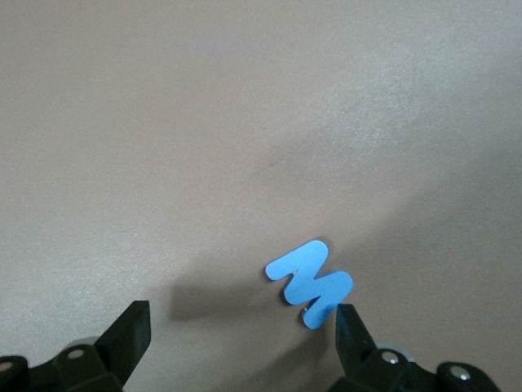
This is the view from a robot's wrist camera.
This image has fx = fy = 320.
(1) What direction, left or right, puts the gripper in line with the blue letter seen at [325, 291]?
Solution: right
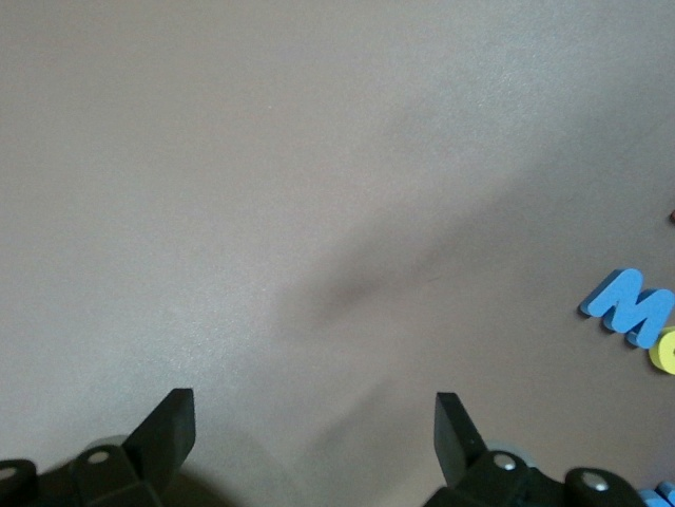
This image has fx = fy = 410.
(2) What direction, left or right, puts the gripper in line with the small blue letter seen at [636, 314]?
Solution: right
